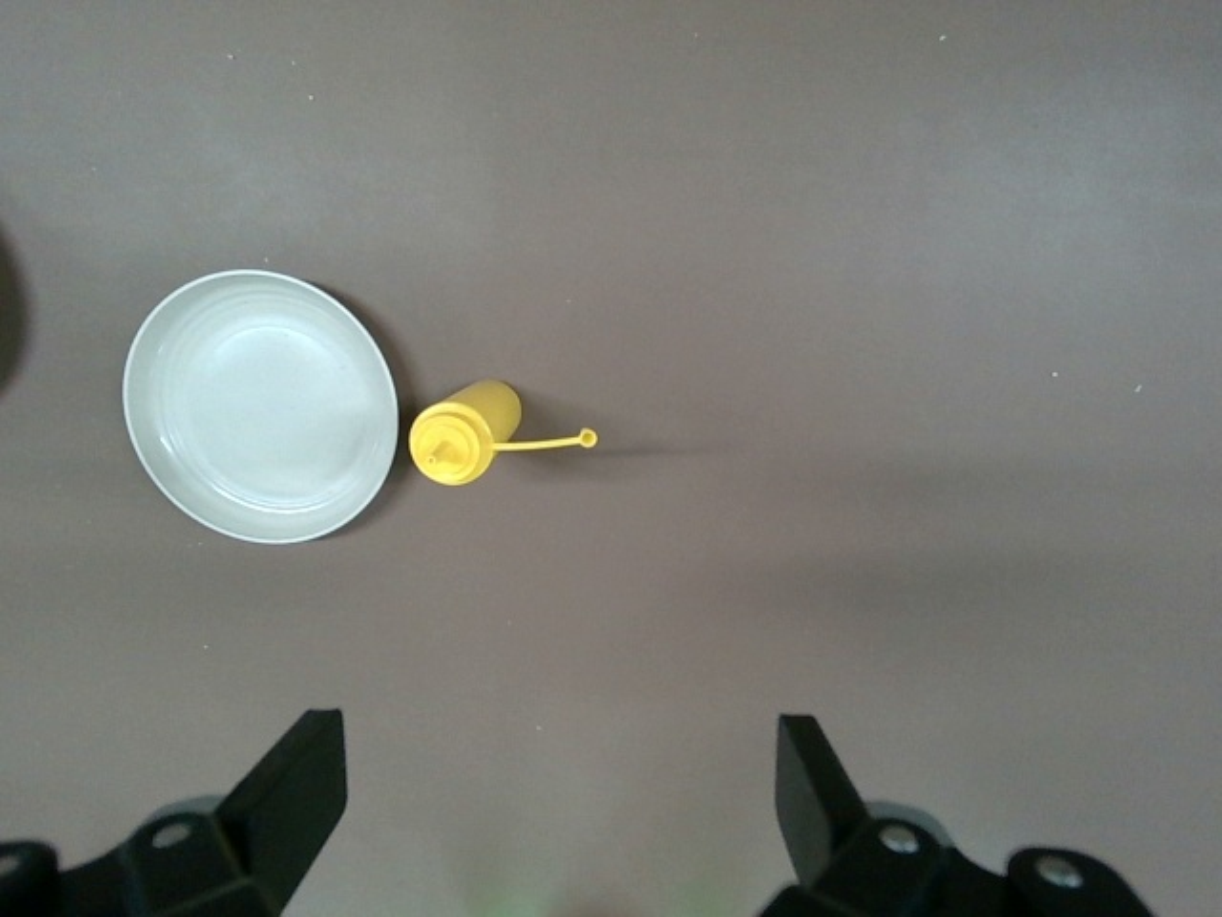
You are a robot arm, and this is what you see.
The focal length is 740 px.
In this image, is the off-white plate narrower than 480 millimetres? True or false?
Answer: True
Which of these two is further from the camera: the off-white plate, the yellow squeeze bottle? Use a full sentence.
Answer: Comparing the yellow squeeze bottle and the off-white plate, the more distant object is the off-white plate.
